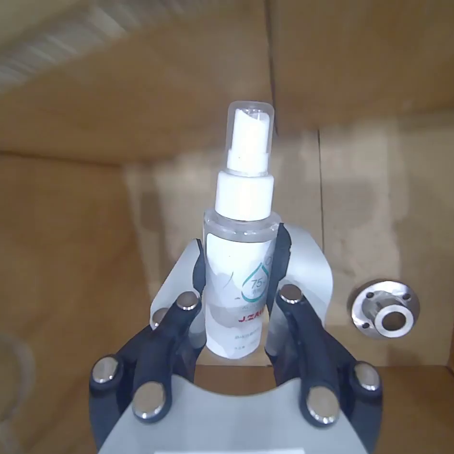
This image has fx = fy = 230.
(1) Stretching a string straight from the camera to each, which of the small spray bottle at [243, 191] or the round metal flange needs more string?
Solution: the round metal flange
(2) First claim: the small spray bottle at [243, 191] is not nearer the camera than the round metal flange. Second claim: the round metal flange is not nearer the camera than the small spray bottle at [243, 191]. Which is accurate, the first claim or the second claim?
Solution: the second claim
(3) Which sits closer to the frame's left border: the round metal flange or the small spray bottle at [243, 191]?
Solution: the small spray bottle
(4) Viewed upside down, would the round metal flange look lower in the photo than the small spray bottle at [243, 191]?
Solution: no
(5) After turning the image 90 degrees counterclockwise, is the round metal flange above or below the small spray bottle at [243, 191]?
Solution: above
